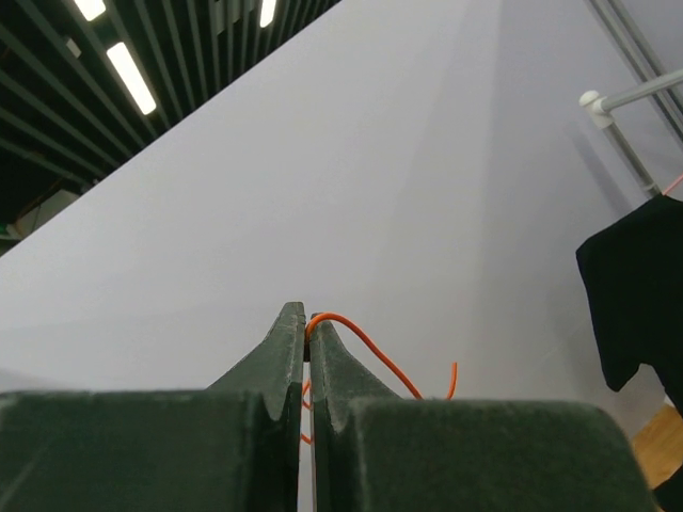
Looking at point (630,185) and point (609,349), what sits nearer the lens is point (609,349).
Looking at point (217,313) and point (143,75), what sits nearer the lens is point (217,313).
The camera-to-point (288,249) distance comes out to 72.5 cm.
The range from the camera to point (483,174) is 80.7 cm.
